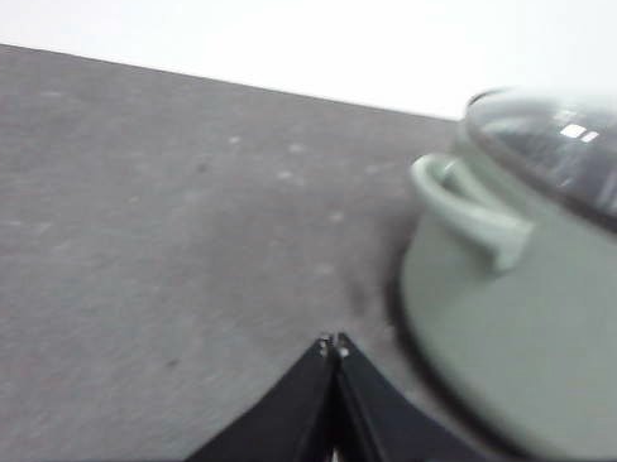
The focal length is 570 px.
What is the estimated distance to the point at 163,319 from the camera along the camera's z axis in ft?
1.116

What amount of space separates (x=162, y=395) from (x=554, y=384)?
18.9 centimetres

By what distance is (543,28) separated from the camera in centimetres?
78.2

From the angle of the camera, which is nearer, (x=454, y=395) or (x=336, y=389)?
(x=336, y=389)

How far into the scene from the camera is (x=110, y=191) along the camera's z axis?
18.20 inches

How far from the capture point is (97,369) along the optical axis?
299 millimetres

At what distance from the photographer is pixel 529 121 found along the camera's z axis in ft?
1.242

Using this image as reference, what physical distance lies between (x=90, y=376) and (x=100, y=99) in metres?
0.417

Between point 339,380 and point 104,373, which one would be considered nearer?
point 339,380

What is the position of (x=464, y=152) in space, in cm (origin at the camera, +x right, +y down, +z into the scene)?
(8.3, -4.2, 30.1)

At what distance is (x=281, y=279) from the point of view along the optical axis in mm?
399

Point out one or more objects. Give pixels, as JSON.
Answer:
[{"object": "lid", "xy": [602, 160]}]

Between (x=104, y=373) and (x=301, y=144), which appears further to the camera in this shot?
(x=301, y=144)

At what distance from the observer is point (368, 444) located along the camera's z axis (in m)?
0.083

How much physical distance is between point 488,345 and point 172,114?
1.529ft

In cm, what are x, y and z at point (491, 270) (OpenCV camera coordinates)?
(8.7, 1.9, 27.1)

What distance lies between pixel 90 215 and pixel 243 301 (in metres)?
0.139

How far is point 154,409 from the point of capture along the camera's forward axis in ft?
0.929
